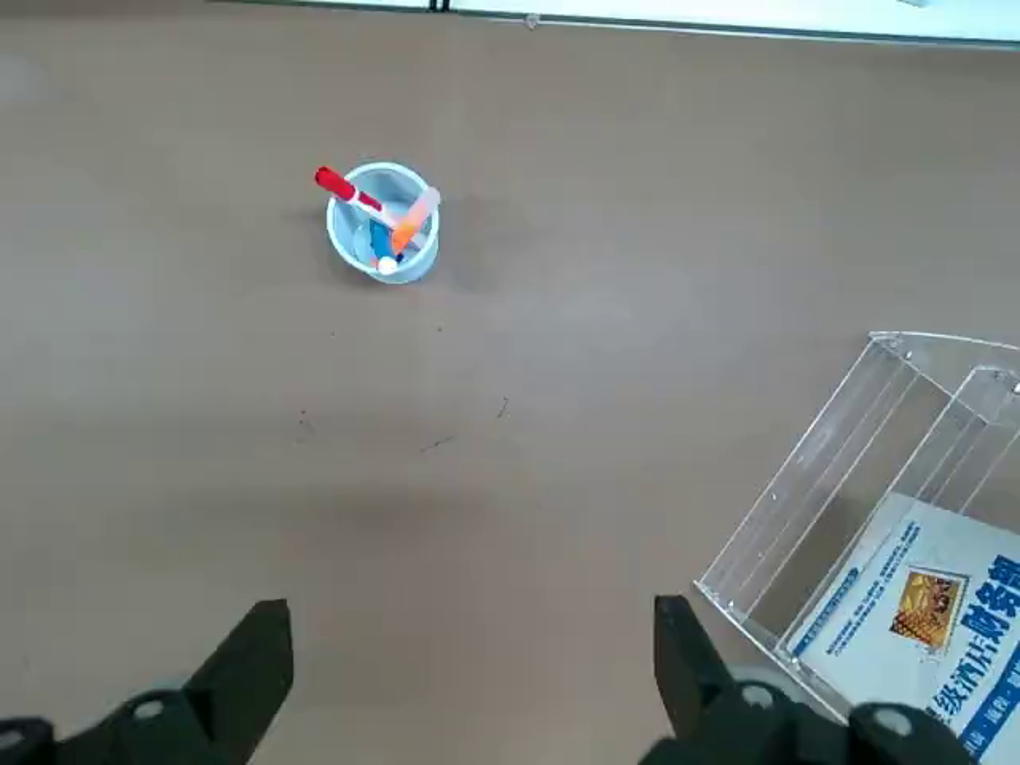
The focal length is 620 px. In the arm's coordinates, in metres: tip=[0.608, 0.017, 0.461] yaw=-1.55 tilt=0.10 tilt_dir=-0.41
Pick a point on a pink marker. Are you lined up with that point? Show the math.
Pink marker: pixel (327, 179)
Where the gripper would land: (486, 428)
Offset right in the image ~ -0.120 m
Offset up in the image ~ 0.205 m
Image right, in the arm's axes = (cos(yaw), sin(yaw)) = (cos(-1.55), sin(-1.55)) = (0.021, -1.000)
Image up, in the arm's axes = (-sin(yaw), cos(yaw)) = (1.000, 0.021)
Move = offset right * image right + offset up * image up = -0.120 * (0.021, -1.000) + 0.205 * (1.000, 0.021) = (0.202, 0.124) m
Goal = tip + move = (0.608, 0.017) + (0.202, 0.124) = (0.810, 0.141) m
Distance to move = sqrt(0.202**2 + 0.124**2) = 0.237 m
Lined up (within 0.02 m)? 0.237 >= 0.02, so no
